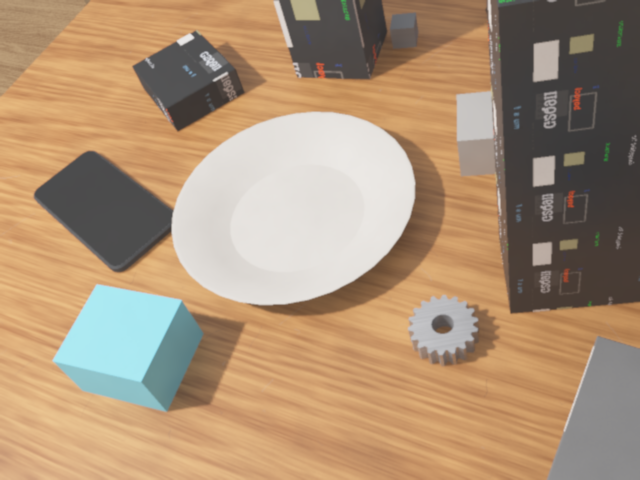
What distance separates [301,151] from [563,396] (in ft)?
0.94

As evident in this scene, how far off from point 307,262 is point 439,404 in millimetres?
148

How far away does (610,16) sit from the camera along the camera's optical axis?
31.5 centimetres

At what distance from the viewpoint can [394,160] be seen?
579 millimetres

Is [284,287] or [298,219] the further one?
[298,219]

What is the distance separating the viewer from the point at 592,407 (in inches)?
14.05

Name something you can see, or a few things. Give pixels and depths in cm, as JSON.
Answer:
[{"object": "phone", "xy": [105, 210], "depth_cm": 63.2}]

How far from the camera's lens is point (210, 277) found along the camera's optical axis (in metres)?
0.55

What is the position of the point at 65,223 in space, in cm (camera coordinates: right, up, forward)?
(-21.4, 1.4, 63.3)

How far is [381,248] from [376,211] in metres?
0.05

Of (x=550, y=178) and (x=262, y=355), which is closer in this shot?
(x=550, y=178)

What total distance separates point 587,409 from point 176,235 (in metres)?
0.33

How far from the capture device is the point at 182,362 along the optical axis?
52.1 centimetres

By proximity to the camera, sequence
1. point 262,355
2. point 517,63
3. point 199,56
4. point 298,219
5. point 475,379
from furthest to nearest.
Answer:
point 199,56
point 298,219
point 262,355
point 475,379
point 517,63

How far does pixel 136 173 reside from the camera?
66.5 cm

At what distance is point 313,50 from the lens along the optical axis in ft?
2.18

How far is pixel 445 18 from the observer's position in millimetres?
703

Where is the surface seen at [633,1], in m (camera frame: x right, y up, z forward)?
(0.129, 0.098, 0.309)
